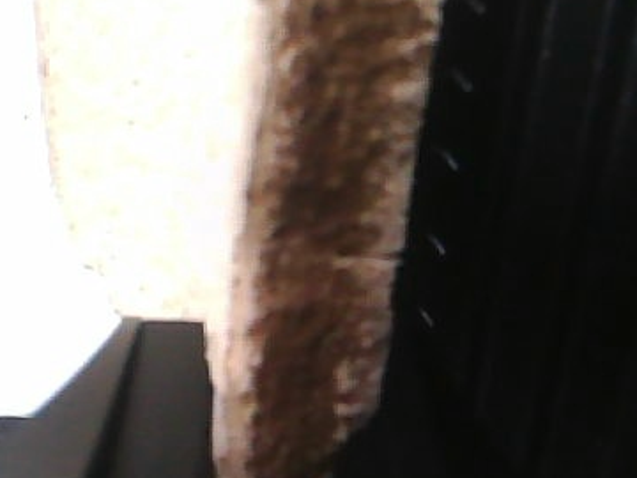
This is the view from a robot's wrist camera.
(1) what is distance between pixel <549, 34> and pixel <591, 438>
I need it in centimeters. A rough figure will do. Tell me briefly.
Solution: From pixel <549, 34> to pixel <591, 438> it is 5cm.
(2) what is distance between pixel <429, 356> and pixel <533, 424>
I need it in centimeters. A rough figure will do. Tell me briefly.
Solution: From pixel <429, 356> to pixel <533, 424> it is 3cm.
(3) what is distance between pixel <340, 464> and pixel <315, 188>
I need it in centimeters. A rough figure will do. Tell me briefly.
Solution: From pixel <340, 464> to pixel <315, 188> it is 3cm.
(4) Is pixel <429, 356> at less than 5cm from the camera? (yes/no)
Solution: No.
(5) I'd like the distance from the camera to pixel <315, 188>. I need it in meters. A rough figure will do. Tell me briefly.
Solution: From where the picture was taken, pixel <315, 188> is about 0.08m away.
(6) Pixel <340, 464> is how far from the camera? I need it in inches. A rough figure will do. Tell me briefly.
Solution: Looking through the camera, pixel <340, 464> is about 3in away.
